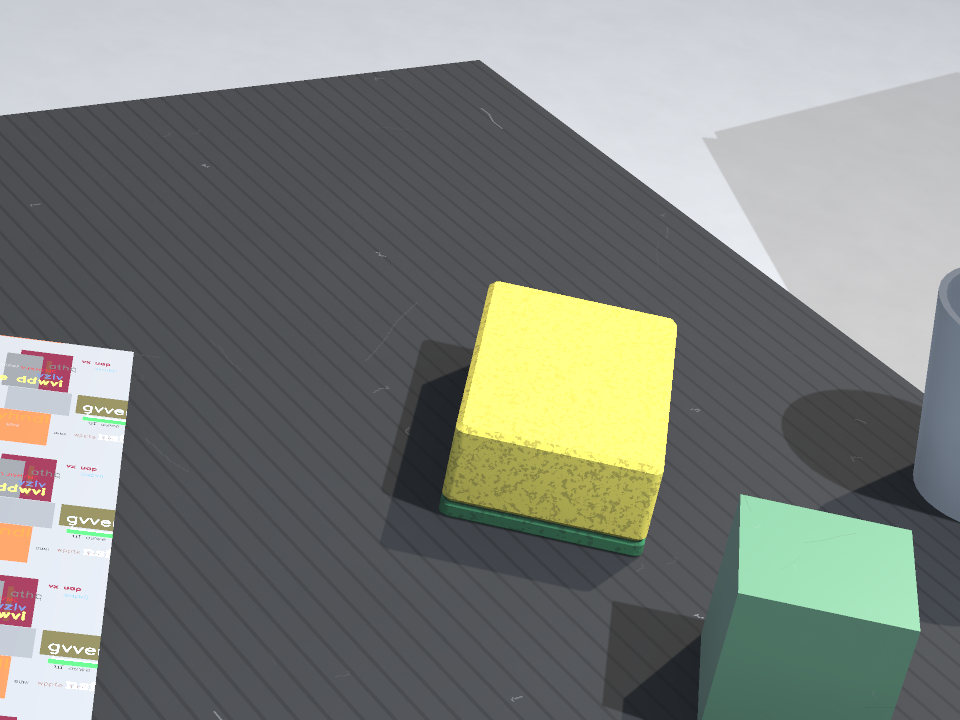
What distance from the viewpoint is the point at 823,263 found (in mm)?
2789

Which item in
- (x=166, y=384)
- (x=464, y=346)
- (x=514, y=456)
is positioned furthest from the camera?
(x=464, y=346)

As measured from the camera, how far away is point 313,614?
0.83 meters

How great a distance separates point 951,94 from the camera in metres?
3.28

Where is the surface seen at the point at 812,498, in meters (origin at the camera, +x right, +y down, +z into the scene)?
(0.124, 0.052, 0.946)

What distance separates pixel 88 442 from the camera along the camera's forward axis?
2.857 ft

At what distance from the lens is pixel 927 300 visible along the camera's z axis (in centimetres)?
275.8

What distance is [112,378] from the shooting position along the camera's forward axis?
90.9 cm

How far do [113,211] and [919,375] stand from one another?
66.18 inches

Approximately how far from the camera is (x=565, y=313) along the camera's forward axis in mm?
955

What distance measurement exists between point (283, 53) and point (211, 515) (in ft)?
7.18

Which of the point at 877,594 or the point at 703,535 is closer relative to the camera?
the point at 877,594

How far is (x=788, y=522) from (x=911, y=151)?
2.34 metres

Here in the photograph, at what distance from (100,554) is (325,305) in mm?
214

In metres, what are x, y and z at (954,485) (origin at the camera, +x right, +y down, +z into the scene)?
(0.176, 0.047, 0.944)

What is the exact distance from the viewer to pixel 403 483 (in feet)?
2.96

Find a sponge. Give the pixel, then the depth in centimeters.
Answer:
(563, 420), 88.8 centimeters

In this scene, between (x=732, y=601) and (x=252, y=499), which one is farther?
(x=252, y=499)
